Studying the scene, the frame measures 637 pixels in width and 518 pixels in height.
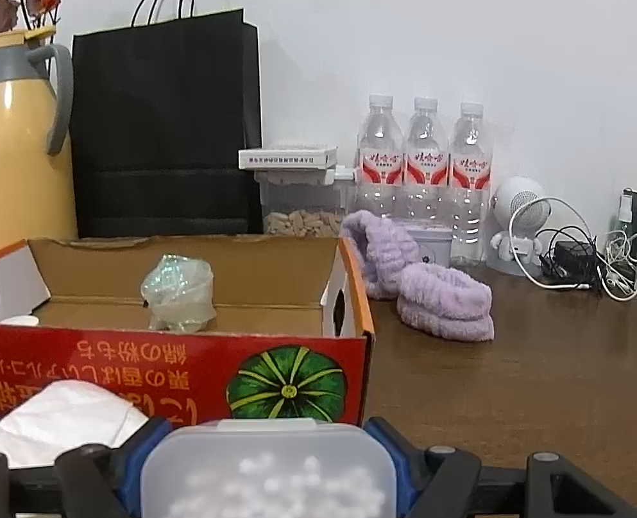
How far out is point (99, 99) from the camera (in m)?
0.568

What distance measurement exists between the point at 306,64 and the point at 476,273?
1.216 feet

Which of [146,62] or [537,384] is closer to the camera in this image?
[537,384]

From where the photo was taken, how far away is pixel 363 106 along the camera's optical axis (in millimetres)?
651

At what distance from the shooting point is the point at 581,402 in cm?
29.5

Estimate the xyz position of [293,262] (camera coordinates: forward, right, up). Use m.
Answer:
(0.441, -0.023, -0.004)

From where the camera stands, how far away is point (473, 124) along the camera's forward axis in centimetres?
62.2

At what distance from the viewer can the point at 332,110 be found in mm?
655

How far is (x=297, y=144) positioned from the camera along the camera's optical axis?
0.671 m

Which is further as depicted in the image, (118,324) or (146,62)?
(146,62)

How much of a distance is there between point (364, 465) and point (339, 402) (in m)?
0.139

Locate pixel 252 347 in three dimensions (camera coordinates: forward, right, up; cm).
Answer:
(21.8, -3.1, -4.1)

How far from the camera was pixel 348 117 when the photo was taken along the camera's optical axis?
65.6cm

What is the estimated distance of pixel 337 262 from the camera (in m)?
0.412

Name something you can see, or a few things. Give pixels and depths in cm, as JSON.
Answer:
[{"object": "white tissue pack", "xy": [62, 414], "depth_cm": 18.1}, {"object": "black bag", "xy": [165, 132], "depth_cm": 56.8}, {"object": "box", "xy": [139, 370], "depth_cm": 22.1}]

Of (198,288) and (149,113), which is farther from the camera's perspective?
(149,113)

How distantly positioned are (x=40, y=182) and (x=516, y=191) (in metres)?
0.589

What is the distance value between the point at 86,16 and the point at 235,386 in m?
0.688
